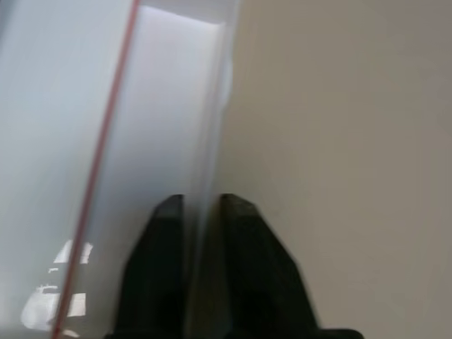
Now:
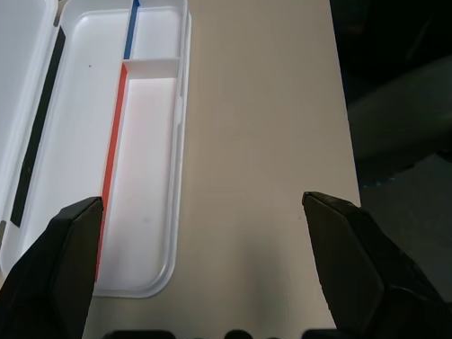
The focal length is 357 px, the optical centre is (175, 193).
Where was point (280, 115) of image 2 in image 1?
out of view
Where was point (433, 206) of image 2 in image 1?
out of view
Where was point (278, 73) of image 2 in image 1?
out of view
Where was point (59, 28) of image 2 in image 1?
out of view
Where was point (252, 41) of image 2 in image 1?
out of view
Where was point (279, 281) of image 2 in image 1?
out of view
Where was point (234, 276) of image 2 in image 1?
out of view
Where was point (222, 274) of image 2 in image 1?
out of view
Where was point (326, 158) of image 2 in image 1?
out of view
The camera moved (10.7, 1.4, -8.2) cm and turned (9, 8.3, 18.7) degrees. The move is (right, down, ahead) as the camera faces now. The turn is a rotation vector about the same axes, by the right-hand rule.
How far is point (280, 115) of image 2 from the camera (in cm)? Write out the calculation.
Match in image 1: out of view, so can't triangulate
Estimated depth ≈ 22.2 cm
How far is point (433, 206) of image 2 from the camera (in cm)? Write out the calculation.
Match in image 1: out of view, so can't triangulate
Estimated depth ≈ 84.6 cm
